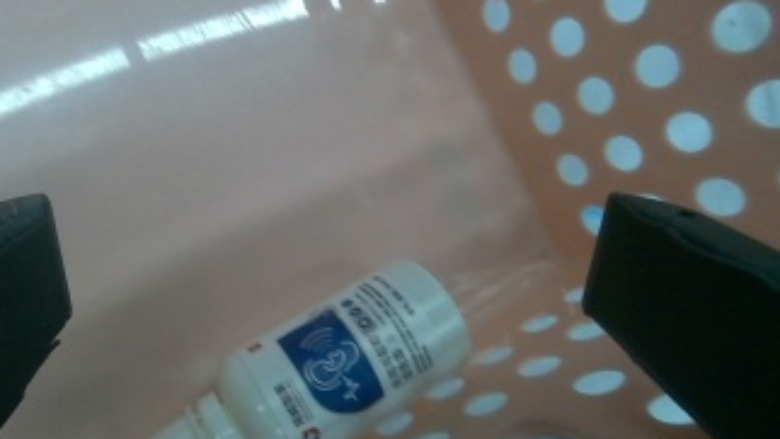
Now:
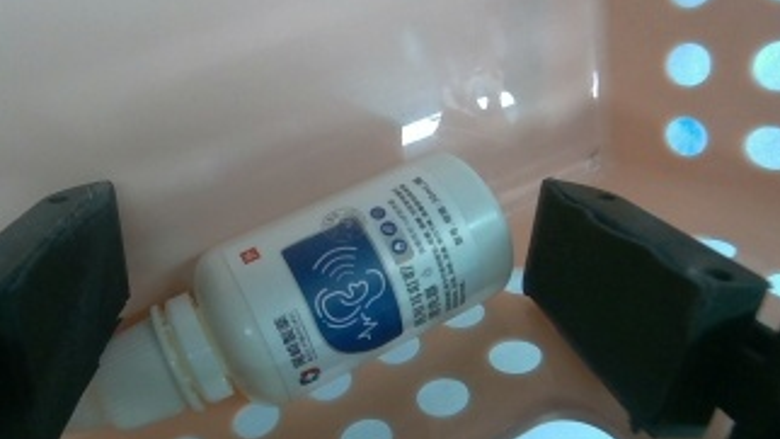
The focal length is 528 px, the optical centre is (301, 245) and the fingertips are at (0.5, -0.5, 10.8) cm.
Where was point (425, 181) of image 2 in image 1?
[382, 277]
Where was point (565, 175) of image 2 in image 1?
[527, 274]
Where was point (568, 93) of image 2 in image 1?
[502, 211]
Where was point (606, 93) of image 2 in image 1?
[534, 208]
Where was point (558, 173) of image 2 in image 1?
[519, 273]
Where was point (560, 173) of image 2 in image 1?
[521, 273]
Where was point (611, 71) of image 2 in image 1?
[530, 191]
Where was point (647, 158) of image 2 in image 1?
[583, 247]
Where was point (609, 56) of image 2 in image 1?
[524, 181]
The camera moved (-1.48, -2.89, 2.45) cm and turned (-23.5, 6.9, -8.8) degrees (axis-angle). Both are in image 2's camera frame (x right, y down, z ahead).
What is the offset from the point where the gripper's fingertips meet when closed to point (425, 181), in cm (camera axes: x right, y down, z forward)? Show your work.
In image 1: (382, 277)
Lens distortion: small
With the camera's turn undone = (382, 277) rotated by (23.5, -6.9, 8.8) degrees = (331, 62)
Disparity in y = 62 - 181 = -119 px
Pixels from centre = 62 - 245 = -183 px
Depth = (focal length · move down - pixels from centre · move ahead) / disparity = (528 · (-2.89) - (-183) · 2.45) / (-119) = (-1525.92 - (-448.35)) / (-119) = -1077.57 / (-119) = 9.1 cm
Right of the camera = (x - centre x) · depth / focal length = (425 - 301) · 9.1 / 528 = 2.1 cm
Down from the camera = (y - centre y) · depth / focal length = (181 - 245) · 9.1 / 528 = -1.1 cm
Offset = (right, down, depth) - fingertips = (2.1, -1.1, 9.1) - (0.5, -0.5, 10.8) = (1.6, -0.6, -1.7) cm
Would closing now pinch that exact spot? maybe
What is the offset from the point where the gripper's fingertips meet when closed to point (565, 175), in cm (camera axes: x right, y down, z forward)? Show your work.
In image 1: (527, 274)
Lens distortion: small
With the camera's turn undone = (527, 274) rotated by (23.5, -6.9, 8.8) degrees = (474, 84)
Disparity in x = 474 - 565 = -91 px
Pixels from centre = 474 - 301 = 173 px
Depth = (focal length · move right - pixels from centre · move ahead) / disparity = (528 · (-1.48) - 173 · 2.45) / (-91) = (-781.44 - 423.85) / (-91) = -1205.29 / (-91) = 13.2 cm
Right of the camera = (x - centre x) · depth / focal length = (565 - 301) · 13.2 / 528 = 6.6 cm
Down from the camera = (y - centre y) · depth / focal length = (175 - 245) · 13.2 / 528 = -1.8 cm
Offset = (right, down, depth) - fingertips = (6.6, -1.8, 13.2) - (0.5, -0.5, 10.8) = (6.1, -1.3, 2.4) cm
Would closing now pinch that exact spot? no
